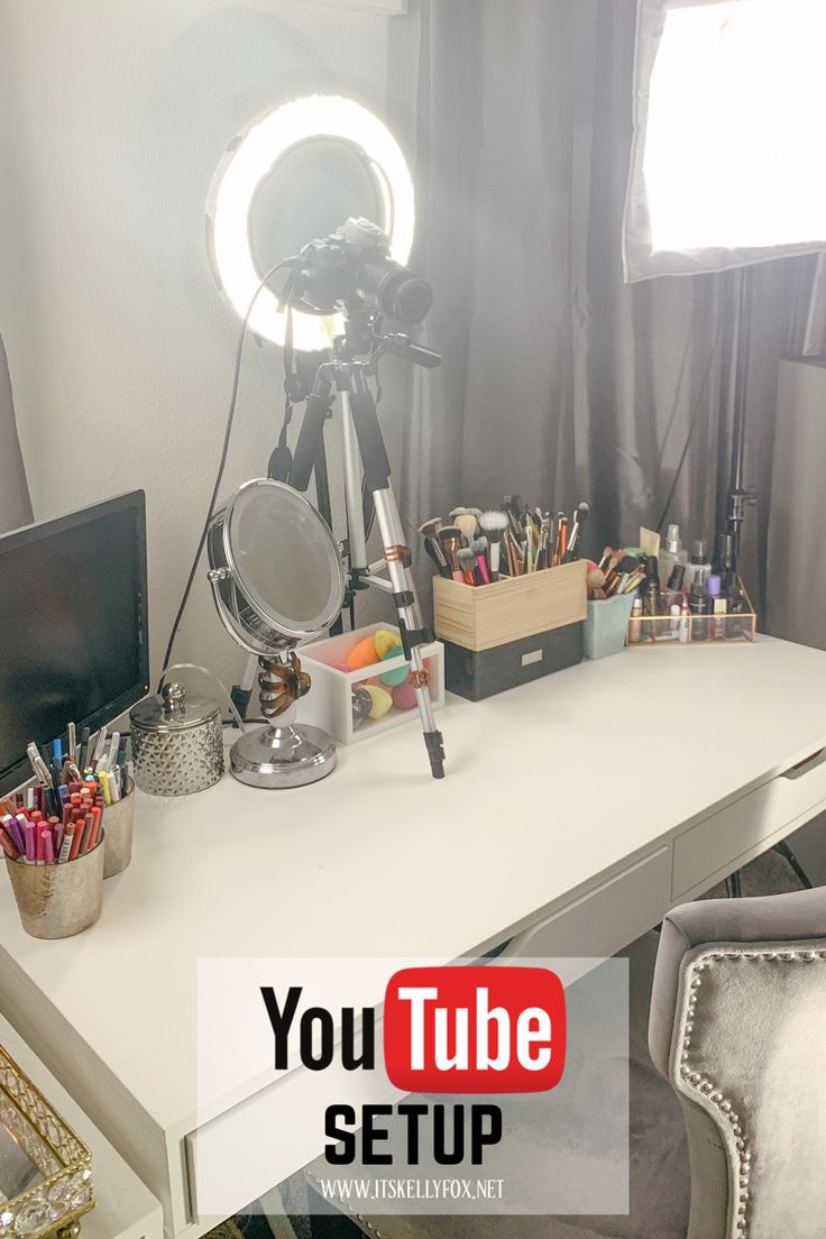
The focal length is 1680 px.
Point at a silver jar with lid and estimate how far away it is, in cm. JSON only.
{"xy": [176, 742], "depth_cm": 196.0}
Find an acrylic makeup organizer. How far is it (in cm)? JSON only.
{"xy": [694, 629], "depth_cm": 241.4}
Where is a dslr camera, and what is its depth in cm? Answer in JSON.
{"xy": [358, 275], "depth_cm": 201.9}
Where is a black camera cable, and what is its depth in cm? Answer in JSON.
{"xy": [222, 464], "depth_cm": 213.1}
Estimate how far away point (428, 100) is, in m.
2.25
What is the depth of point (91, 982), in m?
1.67
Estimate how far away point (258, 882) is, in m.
1.80
